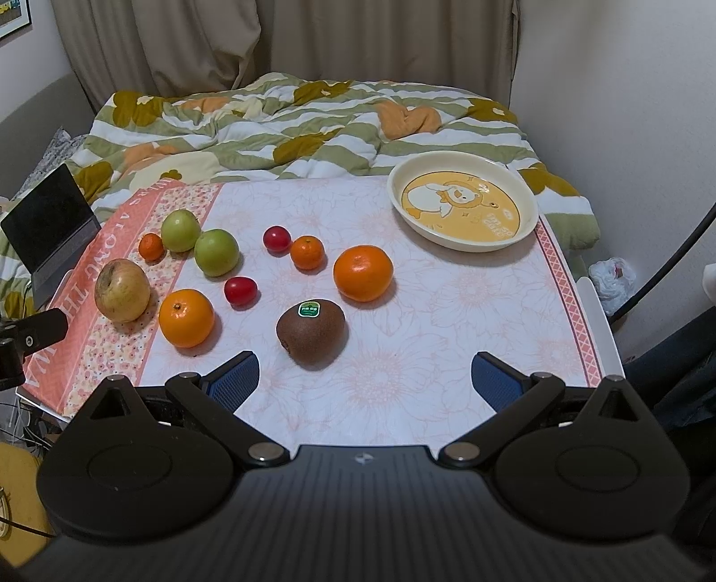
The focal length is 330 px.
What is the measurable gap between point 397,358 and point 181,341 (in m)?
0.206

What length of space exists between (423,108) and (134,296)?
964 mm

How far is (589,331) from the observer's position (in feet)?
0.935

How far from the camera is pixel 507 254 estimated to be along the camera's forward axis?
37.7 centimetres

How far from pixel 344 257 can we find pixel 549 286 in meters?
0.235

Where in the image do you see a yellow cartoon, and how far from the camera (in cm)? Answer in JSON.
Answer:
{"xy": [463, 199], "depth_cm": 43.6}

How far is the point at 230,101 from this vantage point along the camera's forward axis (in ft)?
3.525

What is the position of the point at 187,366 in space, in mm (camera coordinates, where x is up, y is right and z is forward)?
(-90, -172, 290)

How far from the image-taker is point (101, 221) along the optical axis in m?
0.742

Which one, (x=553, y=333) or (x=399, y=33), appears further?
(x=399, y=33)

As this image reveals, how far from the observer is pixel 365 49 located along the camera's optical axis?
1241mm

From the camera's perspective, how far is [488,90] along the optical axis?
1338mm

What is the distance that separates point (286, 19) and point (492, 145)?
1.017 meters

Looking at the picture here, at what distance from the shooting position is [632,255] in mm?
646

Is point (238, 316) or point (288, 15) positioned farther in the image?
point (288, 15)

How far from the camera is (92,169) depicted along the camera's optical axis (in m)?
0.808

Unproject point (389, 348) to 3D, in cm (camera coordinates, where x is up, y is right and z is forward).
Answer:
(-6.7, 2.5, 30.5)

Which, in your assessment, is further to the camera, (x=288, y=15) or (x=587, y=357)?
(x=288, y=15)

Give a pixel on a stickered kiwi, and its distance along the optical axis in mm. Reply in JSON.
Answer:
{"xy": [310, 334], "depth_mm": 276}
